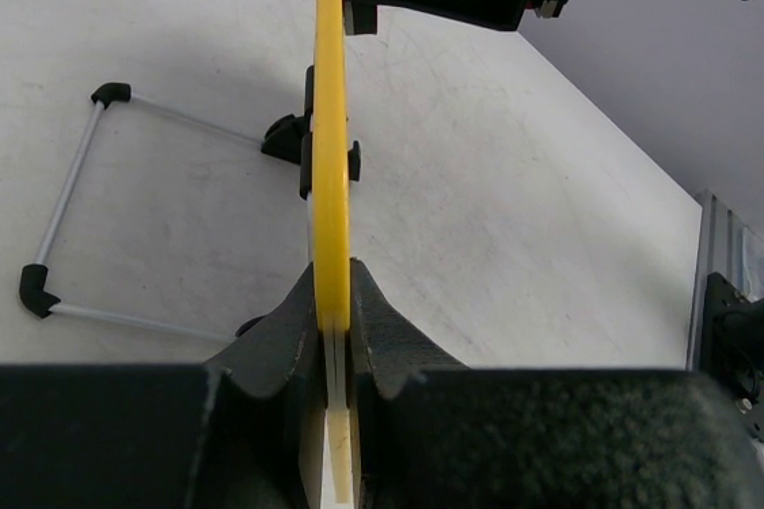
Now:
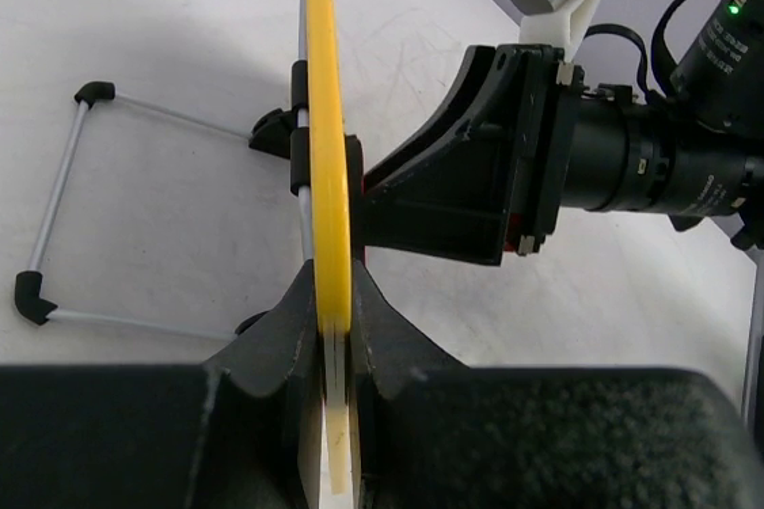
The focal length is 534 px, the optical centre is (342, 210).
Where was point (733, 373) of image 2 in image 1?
[680, 314]
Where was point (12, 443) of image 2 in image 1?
on the gripper
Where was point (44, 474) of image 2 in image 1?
on the gripper
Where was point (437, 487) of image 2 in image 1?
on the gripper
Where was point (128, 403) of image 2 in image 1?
on the gripper
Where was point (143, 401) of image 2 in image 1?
on the gripper
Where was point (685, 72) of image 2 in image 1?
moved
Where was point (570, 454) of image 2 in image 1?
on the gripper
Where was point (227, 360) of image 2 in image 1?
on the gripper
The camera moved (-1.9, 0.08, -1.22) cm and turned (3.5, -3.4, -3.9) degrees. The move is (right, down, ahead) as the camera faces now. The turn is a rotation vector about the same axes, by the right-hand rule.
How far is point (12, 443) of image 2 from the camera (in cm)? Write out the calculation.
Match in image 1: it moves with the camera, so can't triangulate
Depth by eye ≈ 3.1 cm
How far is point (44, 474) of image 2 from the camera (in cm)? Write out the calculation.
Match in image 1: it moves with the camera, so can't triangulate
Depth by eye ≈ 3.0 cm
